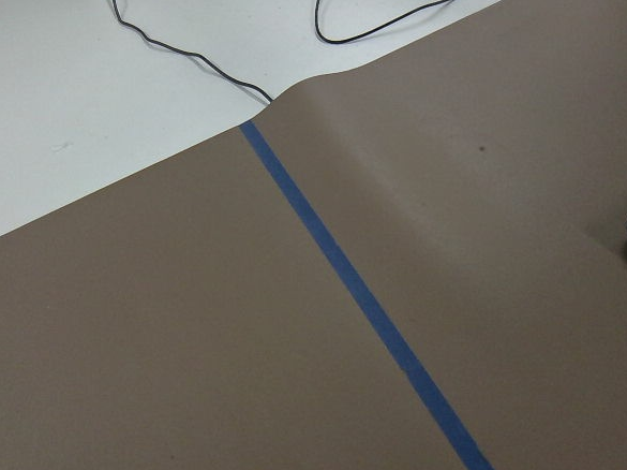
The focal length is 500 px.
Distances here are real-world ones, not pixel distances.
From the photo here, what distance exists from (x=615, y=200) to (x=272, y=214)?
0.20 metres

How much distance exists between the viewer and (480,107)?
343mm

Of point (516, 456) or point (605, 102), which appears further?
point (605, 102)

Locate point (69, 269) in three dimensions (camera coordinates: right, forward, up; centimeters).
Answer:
(-15.3, 31.5, -2.2)

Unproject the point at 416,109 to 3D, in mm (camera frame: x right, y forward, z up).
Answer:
(72, 350, 88)

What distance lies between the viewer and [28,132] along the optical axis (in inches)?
21.69

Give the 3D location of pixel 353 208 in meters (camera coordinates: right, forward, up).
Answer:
(0.025, 0.311, 0.016)

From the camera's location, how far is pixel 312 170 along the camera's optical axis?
13.07 inches

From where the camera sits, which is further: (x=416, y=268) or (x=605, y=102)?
(x=605, y=102)

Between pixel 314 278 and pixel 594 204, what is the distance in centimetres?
17.0

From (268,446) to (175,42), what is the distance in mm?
520

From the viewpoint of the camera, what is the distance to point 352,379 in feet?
0.83

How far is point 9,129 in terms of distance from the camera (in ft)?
1.83

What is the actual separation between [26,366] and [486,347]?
252 mm

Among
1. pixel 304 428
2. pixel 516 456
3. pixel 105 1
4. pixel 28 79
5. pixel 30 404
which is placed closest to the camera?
pixel 516 456

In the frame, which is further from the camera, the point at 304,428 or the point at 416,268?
the point at 416,268

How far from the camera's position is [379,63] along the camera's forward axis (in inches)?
14.99

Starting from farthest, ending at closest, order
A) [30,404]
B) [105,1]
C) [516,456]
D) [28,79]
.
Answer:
[105,1]
[28,79]
[30,404]
[516,456]

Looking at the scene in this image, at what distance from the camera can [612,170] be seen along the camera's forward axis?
0.30m

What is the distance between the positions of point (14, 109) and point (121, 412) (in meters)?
0.46

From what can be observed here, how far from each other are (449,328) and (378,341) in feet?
0.12

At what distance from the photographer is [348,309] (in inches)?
10.81

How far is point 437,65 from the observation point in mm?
372
